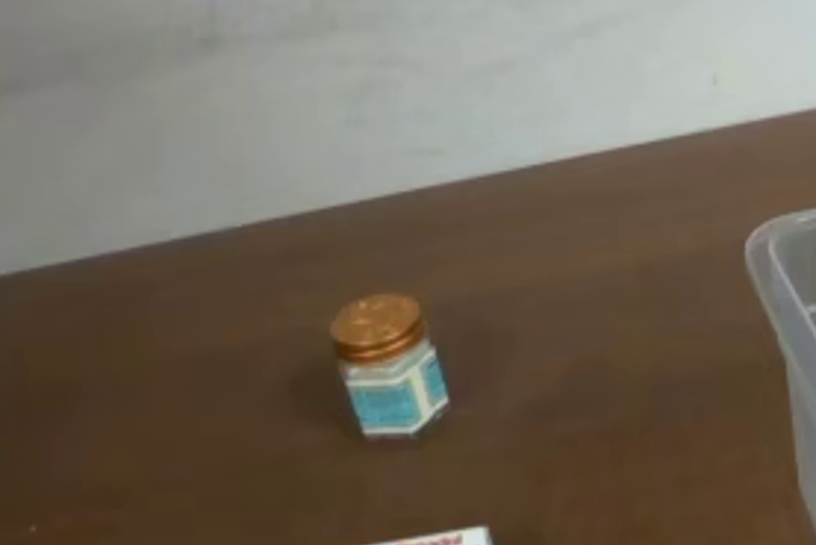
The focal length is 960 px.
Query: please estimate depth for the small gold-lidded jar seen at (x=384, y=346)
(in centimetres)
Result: 38.7 cm
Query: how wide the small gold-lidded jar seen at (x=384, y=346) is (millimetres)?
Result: 37 mm
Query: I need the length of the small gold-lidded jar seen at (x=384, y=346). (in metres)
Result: 0.060 m
